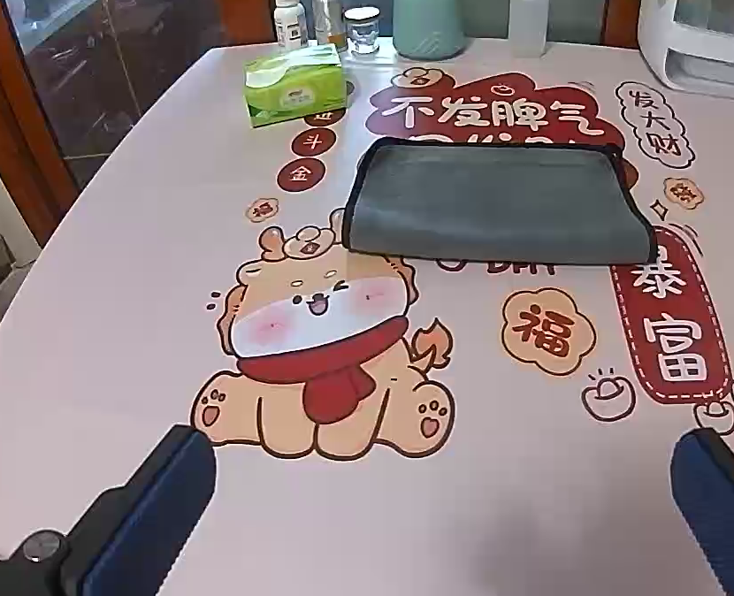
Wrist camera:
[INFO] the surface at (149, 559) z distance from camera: 85 mm.
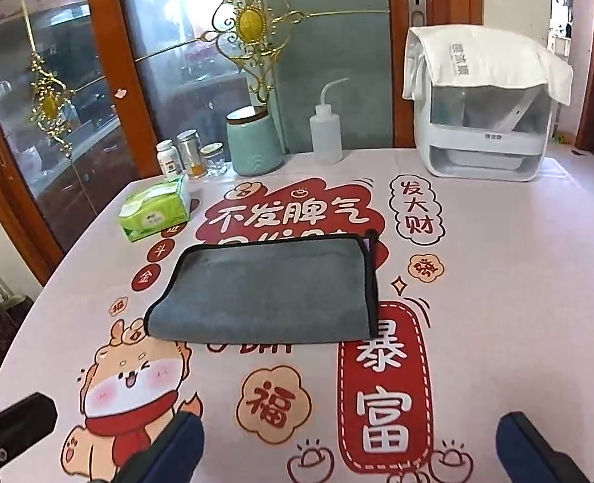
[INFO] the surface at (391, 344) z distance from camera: 368 mm.
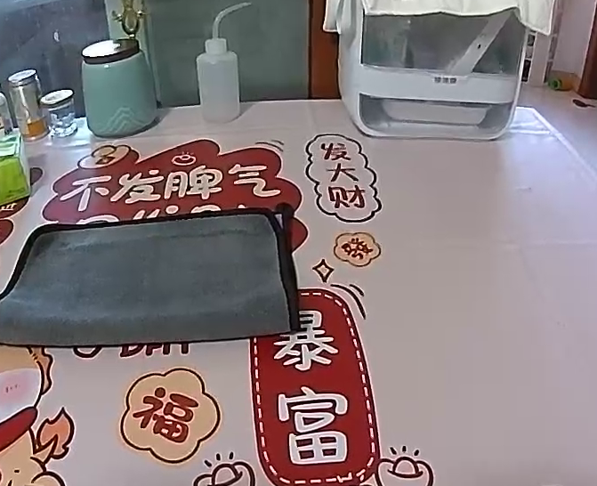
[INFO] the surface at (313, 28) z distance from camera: 873 mm.
